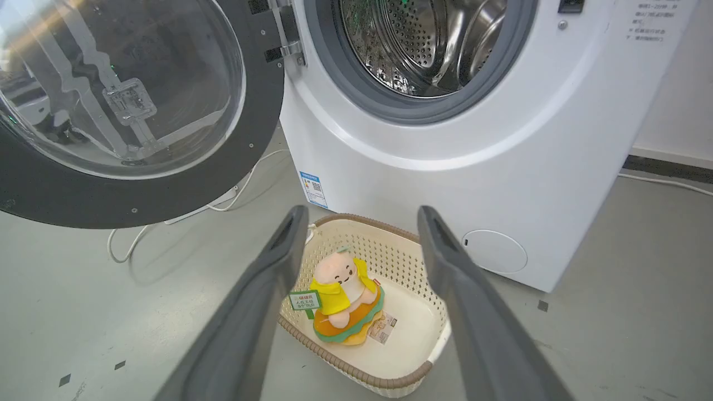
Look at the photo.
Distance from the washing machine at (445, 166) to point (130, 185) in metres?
0.504
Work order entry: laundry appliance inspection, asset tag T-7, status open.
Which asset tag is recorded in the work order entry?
Asset tag T-7.
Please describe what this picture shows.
The picture shows a white front-loading washing machine with its round door open, and a cream basket holding a small plush toy on the grey floor in front of it, viewed between two dark gripper fingers.
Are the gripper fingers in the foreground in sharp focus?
No, the gripper fingers appear blurred.
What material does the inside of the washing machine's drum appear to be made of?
It appears to be made of shiny, perforated metal.
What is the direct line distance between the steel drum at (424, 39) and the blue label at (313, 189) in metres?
0.493
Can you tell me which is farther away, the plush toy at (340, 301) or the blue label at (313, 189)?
blue label
